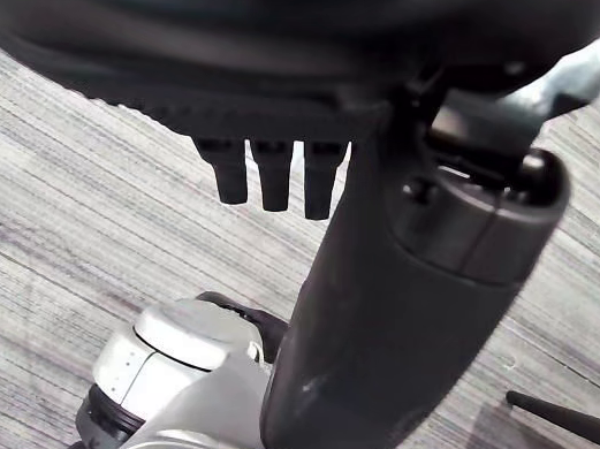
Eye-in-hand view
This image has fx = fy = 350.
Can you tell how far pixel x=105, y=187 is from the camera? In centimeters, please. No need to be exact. Somewhere near 59 centimeters.
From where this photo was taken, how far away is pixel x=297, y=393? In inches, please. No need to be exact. Approximately 4 inches.
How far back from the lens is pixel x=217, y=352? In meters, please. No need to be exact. About 0.26 meters.
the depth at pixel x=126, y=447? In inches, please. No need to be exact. It's roughly 5 inches from the lens.
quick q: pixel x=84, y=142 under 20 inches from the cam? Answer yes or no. no
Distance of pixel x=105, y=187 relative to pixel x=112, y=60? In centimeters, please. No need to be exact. Close to 62 centimeters.
